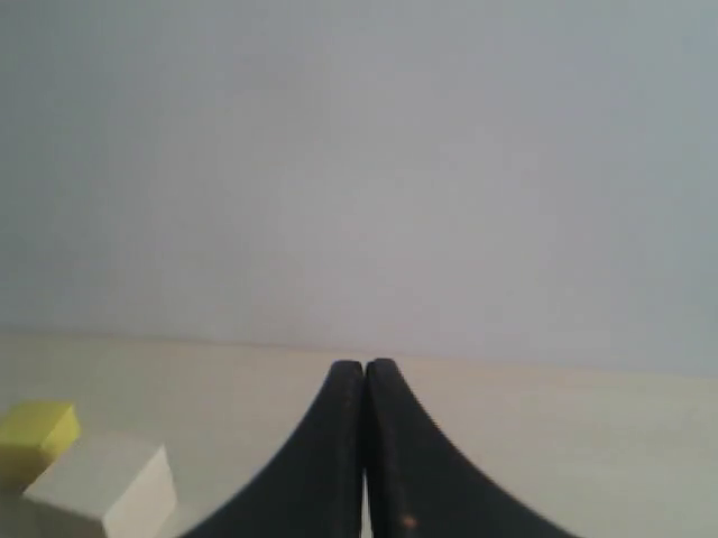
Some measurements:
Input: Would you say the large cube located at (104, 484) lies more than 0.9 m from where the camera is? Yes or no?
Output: no
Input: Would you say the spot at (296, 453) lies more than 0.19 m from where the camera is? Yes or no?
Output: no
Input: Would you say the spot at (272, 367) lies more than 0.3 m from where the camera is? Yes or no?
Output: yes
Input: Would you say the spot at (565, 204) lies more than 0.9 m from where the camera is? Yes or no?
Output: no
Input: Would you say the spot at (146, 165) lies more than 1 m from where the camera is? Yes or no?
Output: no
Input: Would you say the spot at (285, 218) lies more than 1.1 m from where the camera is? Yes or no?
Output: no
